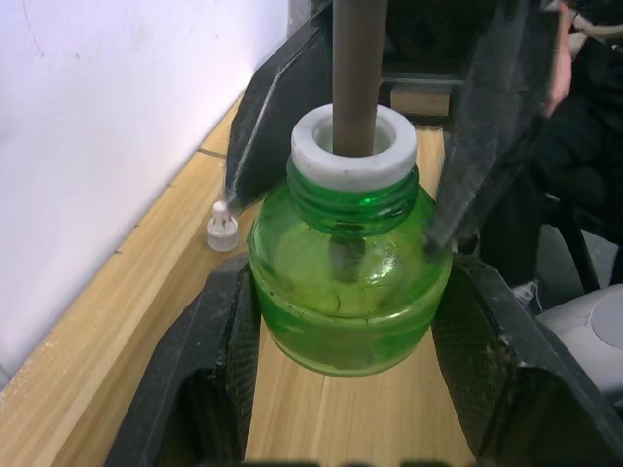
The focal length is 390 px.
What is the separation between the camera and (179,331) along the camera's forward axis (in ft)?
0.218

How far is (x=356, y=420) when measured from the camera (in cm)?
22.7

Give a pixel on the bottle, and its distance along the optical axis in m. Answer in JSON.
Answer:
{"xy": [349, 292], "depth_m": 0.068}

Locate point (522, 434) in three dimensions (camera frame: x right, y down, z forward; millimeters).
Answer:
(36, 34, 62)

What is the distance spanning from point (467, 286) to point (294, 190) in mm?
38

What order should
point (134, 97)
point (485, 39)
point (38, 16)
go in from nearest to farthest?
point (485, 39) < point (38, 16) < point (134, 97)

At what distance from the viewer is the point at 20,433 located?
0.704 feet

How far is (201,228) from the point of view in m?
0.350

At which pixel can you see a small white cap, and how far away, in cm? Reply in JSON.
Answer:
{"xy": [223, 229], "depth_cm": 32.4}

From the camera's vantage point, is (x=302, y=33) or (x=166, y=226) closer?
(x=302, y=33)

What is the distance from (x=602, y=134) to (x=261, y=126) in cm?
99.9

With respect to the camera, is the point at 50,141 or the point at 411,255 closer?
the point at 411,255

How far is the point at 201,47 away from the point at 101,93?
0.562 feet

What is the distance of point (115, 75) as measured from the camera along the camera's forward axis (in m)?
0.292

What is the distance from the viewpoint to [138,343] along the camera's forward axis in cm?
25.8

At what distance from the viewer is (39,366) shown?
0.244m

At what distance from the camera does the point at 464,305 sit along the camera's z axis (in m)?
0.072

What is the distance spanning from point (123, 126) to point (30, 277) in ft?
0.444

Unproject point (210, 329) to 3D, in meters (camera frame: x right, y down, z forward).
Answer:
(-0.016, 0.017, 0.065)
